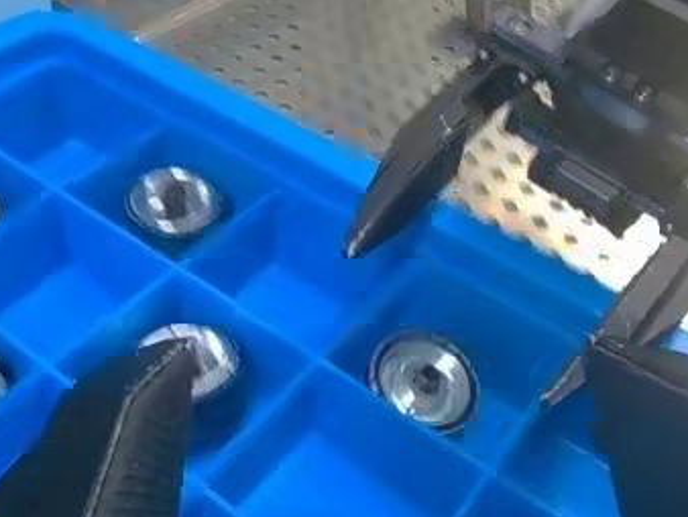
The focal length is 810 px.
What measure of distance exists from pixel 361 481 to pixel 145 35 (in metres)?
0.282

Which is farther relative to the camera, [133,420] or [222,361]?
[222,361]

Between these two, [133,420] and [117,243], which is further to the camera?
[117,243]

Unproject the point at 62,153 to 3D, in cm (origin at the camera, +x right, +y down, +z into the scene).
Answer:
(-11.0, -4.1, 30.9)

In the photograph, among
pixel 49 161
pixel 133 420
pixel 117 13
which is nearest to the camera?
pixel 133 420

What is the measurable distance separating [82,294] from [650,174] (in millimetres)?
182

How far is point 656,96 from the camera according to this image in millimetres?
211

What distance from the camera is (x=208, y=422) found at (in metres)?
0.229

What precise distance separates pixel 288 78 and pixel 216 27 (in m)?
0.061

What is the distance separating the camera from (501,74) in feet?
0.773

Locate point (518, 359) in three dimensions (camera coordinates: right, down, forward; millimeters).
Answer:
(53, 31, 244)

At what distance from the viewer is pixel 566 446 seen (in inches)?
9.14

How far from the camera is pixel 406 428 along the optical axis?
216 millimetres

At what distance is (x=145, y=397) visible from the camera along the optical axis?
0.083 meters

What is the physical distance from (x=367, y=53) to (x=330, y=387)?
244mm

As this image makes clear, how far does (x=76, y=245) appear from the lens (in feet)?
0.884

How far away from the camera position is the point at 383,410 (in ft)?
0.716

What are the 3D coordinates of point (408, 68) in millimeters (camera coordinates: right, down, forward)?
(33, -97, 415)

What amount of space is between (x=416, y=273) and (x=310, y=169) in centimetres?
4.9

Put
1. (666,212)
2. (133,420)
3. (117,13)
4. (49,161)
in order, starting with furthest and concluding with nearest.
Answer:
(117,13) > (49,161) > (666,212) > (133,420)

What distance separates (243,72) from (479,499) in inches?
10.29

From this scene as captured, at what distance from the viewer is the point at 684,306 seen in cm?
20.4

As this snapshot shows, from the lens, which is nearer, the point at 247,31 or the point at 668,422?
the point at 668,422
